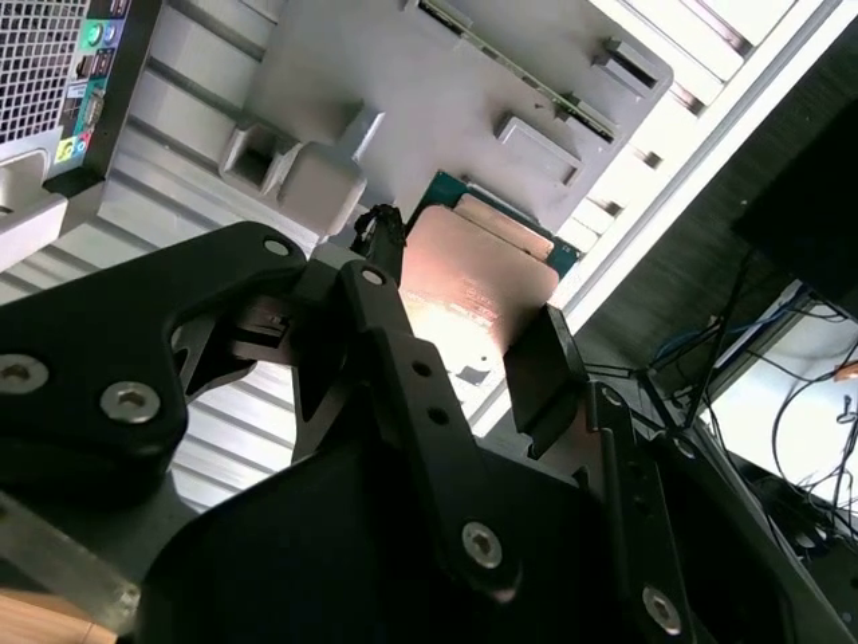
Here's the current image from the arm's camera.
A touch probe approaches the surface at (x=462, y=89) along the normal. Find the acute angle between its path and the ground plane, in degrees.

89 deg.

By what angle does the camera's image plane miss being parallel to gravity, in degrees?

60 deg.

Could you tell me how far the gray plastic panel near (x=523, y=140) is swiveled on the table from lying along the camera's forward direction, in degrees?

58 deg.

